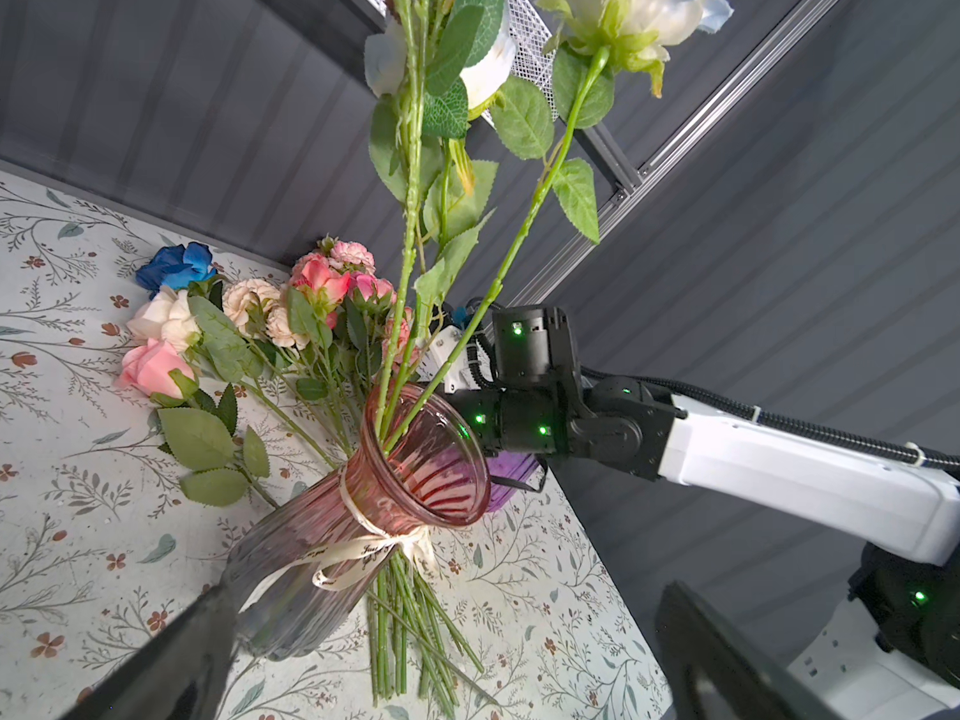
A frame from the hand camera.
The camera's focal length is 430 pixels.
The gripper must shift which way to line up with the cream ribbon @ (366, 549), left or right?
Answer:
Left.
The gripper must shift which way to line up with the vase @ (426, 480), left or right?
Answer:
Left.
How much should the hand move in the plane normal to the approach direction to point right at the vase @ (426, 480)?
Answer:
Left by 1.1 centimeters, down by 11.6 centimeters.
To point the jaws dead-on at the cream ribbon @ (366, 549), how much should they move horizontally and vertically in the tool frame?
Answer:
Left by 4.6 centimeters, down by 12.4 centimeters.
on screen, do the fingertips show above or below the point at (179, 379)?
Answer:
Below.
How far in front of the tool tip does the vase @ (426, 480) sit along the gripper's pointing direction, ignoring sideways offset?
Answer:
17.4 centimeters.
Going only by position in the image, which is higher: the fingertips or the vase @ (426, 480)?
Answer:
The vase @ (426, 480).
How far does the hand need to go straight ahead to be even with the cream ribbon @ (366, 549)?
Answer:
12.5 centimeters.
